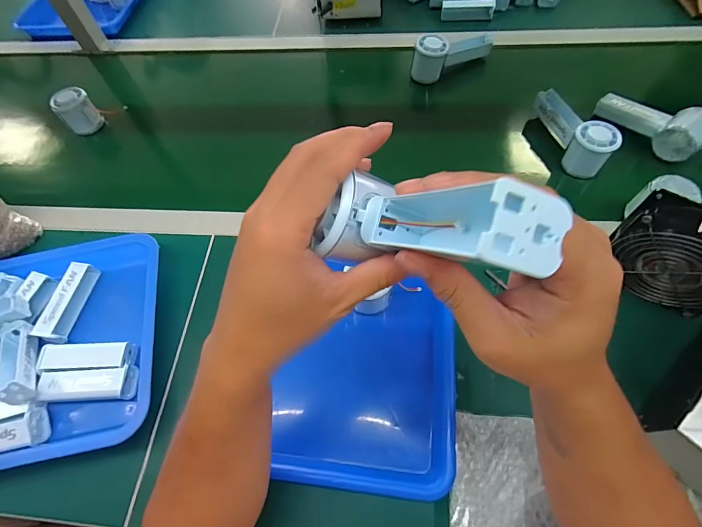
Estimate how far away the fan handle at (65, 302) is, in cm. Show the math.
Edges: (86, 263), (46, 341)
Physical span ≈ 11.2 cm
Span in pixels = √((86 - 46)² + (341 - 263)²) = 88 px
Focal length ≈ 380 px
Distance from the camera = focal length · physical span / span in pixels = 380 · 11.2 / 88 = 48.4 cm
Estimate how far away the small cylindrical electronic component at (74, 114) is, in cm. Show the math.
Edges: (60, 89), (92, 134)
Physical span ≈ 9.7 cm
Span in pixels = √((92 - 60)² + (134 - 89)²) = 55 px
Distance from the camera = focal length · physical span / span in pixels = 380 · 9.7 / 55 = 67.0 cm
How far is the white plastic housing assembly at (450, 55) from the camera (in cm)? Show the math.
Edges: (413, 50), (490, 52)
Physical span ≈ 13.7 cm
Span in pixels = √((490 - 413)² + (52 - 50)²) = 77 px
Distance from the camera = focal length · physical span / span in pixels = 380 · 13.7 / 77 = 67.6 cm
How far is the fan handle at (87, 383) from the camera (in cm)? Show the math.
Edges: (37, 386), (137, 383)
Physical span ≈ 11.4 cm
Span in pixels = √((137 - 37)² + (386 - 383)²) = 100 px
Distance from the camera = focal length · physical span / span in pixels = 380 · 11.4 / 100 = 43.3 cm
